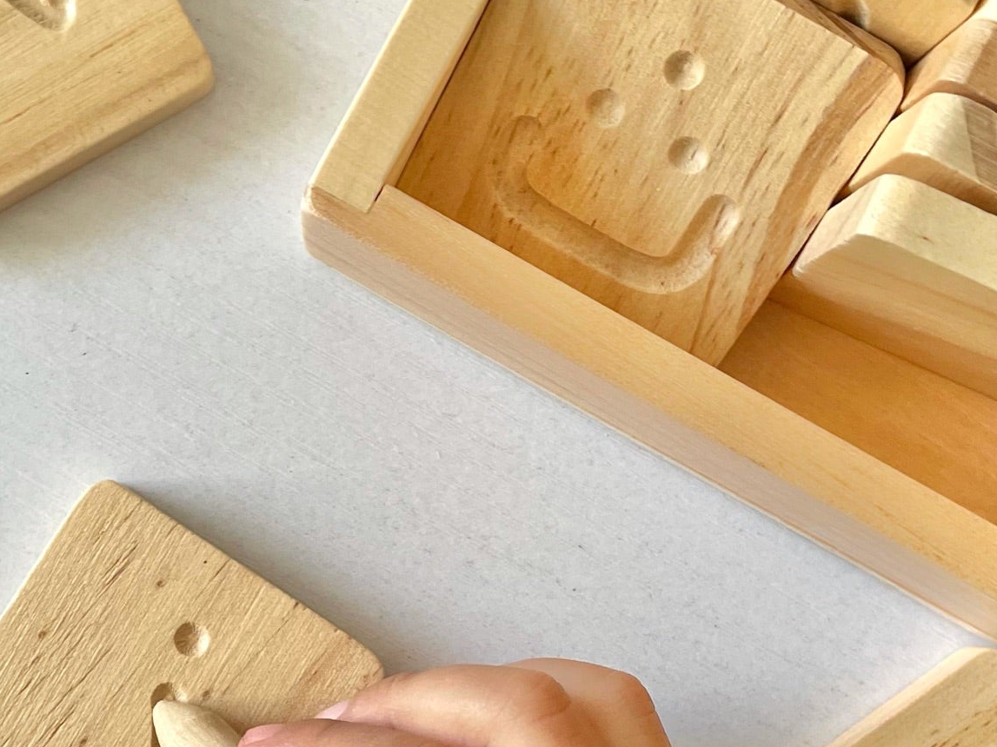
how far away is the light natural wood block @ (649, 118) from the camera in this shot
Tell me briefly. Roughly 319 millimeters.
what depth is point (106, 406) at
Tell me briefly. Maybe 356 millimeters.
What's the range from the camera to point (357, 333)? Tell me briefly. Point (357, 333) sits about 356 millimeters away.
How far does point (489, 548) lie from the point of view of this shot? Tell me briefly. It's 359 millimeters away.
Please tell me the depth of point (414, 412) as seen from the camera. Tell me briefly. Its depth is about 358 millimeters.
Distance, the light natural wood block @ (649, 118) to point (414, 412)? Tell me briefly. That's roughly 75 millimeters.
